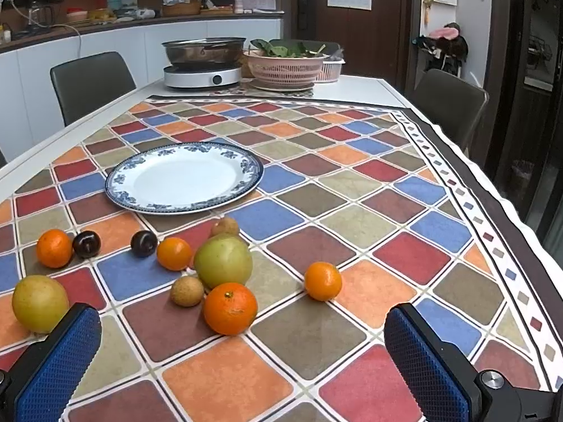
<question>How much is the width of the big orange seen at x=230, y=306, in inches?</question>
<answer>About 1.5 inches.</answer>
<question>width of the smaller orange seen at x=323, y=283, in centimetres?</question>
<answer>Maybe 3.0 centimetres.</answer>
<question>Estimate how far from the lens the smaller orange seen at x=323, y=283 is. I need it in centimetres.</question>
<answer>26.6 centimetres or so.</answer>
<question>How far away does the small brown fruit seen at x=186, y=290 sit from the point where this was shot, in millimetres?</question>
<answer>Its depth is about 266 millimetres.</answer>
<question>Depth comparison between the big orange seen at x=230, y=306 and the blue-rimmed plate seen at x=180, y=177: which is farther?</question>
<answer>the blue-rimmed plate</answer>
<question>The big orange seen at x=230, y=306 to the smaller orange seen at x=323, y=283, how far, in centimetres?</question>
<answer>I'd say 7.8 centimetres.</answer>
